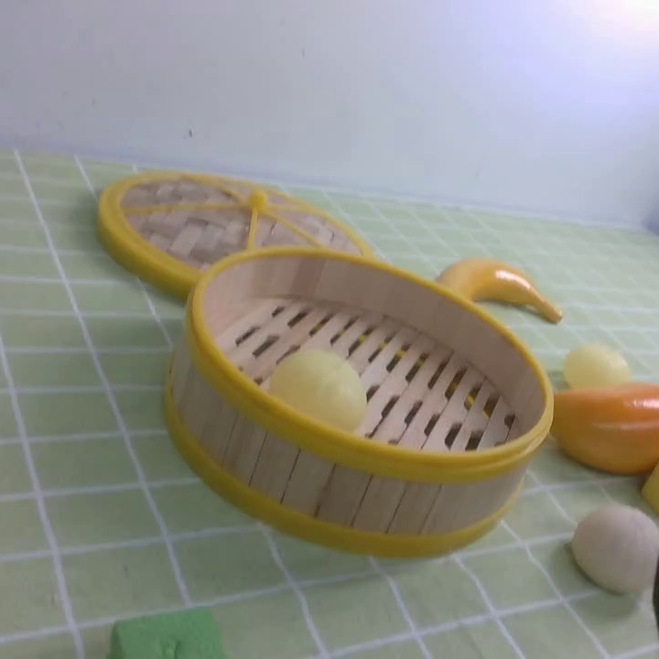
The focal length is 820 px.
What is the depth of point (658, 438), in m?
0.534
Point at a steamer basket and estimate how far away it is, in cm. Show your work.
Location: (396, 491)
Endpoints: (180, 340), (525, 468)
Size in the image = sqrt((525 - 180)**2 + (468 - 340)**2) = 368 px
True size ~ 19.0 cm
Distance from the camera = focal length * true size / size in the image = 820 * 19.0 / 368 = 42.3 cm
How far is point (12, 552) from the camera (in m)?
0.344
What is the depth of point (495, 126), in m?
0.919
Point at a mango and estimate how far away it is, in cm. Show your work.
Location: (624, 424)
Endpoints: (624, 383), (635, 473)
Size in the image = sqrt((635 - 624)**2 + (473 - 383)**2) = 91 px
True size ~ 5.9 cm
Distance from the camera = focal length * true size / size in the image = 820 * 5.9 / 91 = 53.2 cm
